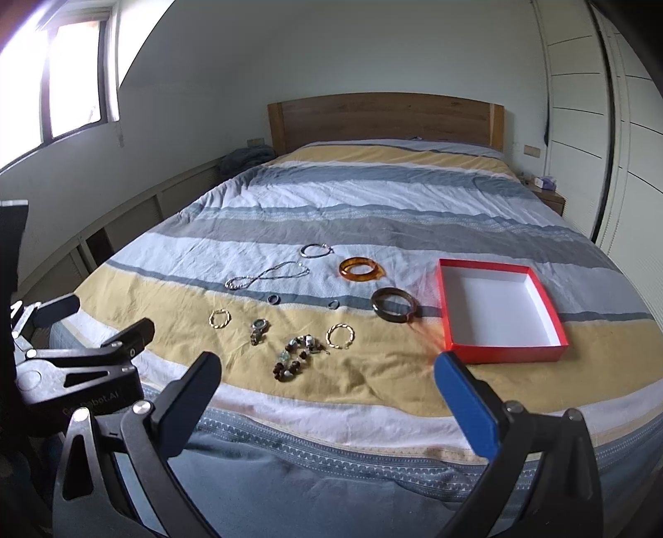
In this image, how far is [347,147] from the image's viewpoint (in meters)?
1.461

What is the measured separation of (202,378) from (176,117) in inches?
77.90

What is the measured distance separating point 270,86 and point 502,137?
1867 millimetres

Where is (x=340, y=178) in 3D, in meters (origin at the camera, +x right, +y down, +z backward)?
(0.057, -0.464, -1.110)

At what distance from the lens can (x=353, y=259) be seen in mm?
520

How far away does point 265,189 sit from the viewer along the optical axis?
42.14 inches

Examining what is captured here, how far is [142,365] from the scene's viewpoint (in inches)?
12.47

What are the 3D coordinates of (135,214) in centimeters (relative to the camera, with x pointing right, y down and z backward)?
(-119.4, -39.8, -120.5)

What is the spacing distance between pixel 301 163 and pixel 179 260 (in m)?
1.111

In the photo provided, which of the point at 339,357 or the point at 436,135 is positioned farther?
the point at 436,135

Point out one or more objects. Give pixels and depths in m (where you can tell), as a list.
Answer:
- beaded bracelet (294,356)
- nightstand (549,196)
- empty red box (497,308): 0.367 m

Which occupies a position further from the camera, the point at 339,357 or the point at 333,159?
the point at 333,159

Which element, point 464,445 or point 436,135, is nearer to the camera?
point 464,445

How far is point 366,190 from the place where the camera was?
2.997 ft

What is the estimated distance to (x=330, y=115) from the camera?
65.13 inches

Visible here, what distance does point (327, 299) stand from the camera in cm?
43.0

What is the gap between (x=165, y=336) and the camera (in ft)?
1.228

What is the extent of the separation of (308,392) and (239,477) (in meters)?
0.135
